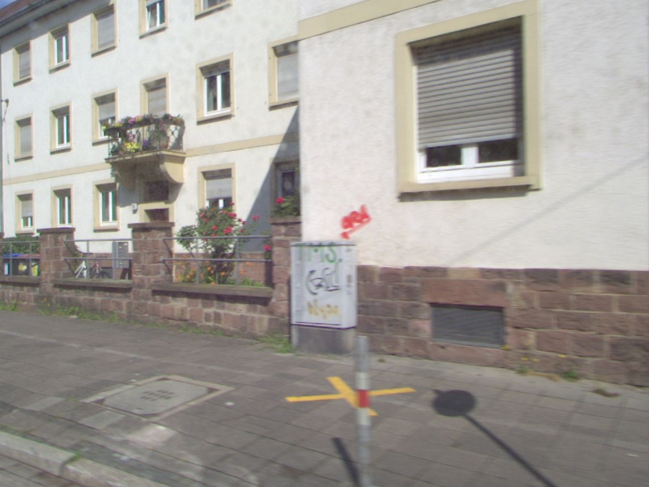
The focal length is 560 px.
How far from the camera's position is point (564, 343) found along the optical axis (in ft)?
18.5

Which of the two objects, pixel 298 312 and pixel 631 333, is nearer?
pixel 631 333

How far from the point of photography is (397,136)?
6562 mm

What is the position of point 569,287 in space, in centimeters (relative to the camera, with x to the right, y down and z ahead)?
(231, 40, 564)

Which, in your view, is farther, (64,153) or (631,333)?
(64,153)

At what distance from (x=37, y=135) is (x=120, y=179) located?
644 cm

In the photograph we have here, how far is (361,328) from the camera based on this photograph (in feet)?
22.2

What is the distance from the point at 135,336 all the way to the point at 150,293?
96cm

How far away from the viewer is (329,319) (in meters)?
6.61

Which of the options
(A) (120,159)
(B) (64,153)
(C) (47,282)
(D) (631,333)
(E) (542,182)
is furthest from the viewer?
(B) (64,153)

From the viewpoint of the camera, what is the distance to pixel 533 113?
5.82 m

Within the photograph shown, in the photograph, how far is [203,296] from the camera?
8.26 metres

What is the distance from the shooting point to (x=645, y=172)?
5.38m

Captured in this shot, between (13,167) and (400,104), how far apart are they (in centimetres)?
2110

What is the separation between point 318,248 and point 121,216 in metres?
13.6

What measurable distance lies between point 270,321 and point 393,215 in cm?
217

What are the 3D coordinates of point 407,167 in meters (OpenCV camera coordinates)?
(0.93, -0.83, 6.51)

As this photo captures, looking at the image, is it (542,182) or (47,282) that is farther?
(47,282)

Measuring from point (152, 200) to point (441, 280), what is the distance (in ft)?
45.5

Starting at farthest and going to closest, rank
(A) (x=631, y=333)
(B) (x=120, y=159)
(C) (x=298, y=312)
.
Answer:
(B) (x=120, y=159) → (C) (x=298, y=312) → (A) (x=631, y=333)

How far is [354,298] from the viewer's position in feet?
21.9

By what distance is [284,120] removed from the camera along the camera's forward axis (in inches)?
581

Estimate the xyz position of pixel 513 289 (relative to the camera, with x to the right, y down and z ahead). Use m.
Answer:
(1.87, 0.44, 5.89)
